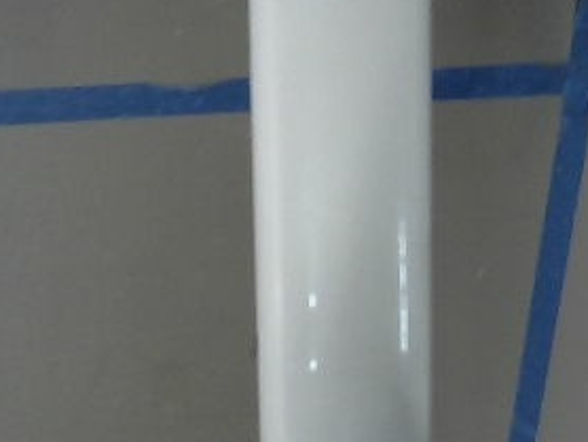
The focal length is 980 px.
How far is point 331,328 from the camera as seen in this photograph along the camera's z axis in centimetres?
12.9

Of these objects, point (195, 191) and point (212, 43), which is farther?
point (195, 191)

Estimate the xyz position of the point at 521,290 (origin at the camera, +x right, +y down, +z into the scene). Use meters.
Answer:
(0.071, 0.022, 0.313)

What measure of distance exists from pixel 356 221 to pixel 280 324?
1.8 cm

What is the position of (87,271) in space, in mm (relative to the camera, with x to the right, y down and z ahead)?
(-59, 15, 283)

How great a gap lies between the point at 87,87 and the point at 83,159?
21 mm

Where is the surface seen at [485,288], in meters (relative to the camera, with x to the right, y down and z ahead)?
(0.059, 0.021, 0.310)

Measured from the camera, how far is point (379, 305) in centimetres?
12.9

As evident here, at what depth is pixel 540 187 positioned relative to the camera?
29.4 cm

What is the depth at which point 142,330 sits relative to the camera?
297 millimetres

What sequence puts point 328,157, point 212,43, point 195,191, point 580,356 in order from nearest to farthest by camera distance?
1. point 328,157
2. point 212,43
3. point 195,191
4. point 580,356

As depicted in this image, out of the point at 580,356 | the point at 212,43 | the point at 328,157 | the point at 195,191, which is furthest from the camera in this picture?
the point at 580,356

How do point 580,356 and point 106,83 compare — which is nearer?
point 106,83

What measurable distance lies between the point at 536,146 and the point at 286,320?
17.5 centimetres

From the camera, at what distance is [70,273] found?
0.283 meters

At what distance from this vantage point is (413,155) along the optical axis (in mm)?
128

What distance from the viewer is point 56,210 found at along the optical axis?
272 millimetres

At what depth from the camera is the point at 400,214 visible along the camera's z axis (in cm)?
12.8

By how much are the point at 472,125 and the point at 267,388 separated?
162 mm

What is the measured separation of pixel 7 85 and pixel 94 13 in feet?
0.098

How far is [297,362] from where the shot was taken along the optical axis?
0.131 m

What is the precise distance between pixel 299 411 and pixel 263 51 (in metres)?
0.048
